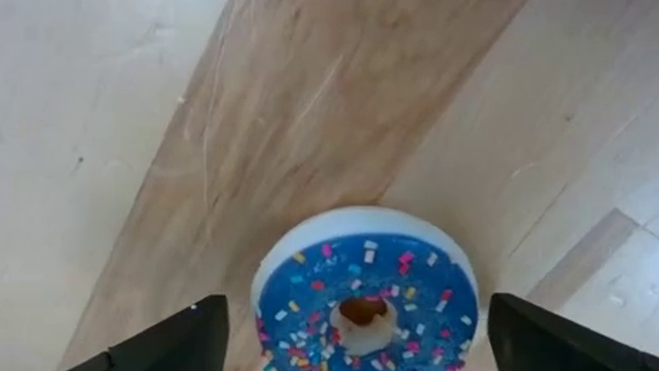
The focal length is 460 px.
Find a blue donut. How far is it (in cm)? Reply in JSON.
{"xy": [391, 267], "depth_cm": 9.1}
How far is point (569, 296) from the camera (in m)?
0.11
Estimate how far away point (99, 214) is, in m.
0.10
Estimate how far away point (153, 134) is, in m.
0.10
